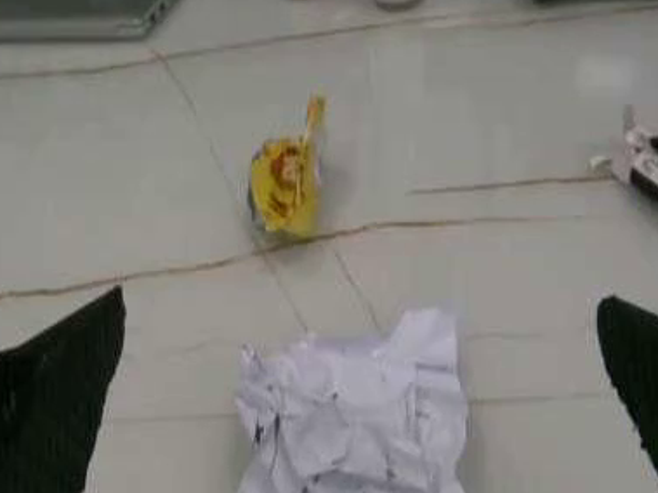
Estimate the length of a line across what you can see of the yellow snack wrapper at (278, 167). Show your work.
True size: about 4.7 cm
Opposite edges: (251, 166), (317, 169)
Size in the image = sqrt((317 - 251)^2 + (169 - 166)^2) = 66 px
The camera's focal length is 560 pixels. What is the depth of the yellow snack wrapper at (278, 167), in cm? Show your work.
Distance = focal length * true size / size in the image = 560 * 4.7 / 66 = 39.9 cm
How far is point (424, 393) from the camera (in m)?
0.269
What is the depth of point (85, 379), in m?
0.103
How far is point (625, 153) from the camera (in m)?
0.375
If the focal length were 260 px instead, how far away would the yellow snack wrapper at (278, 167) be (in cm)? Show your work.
Distance = focal length * true size / size in the image = 260 * 4.7 / 66 = 18.5 cm
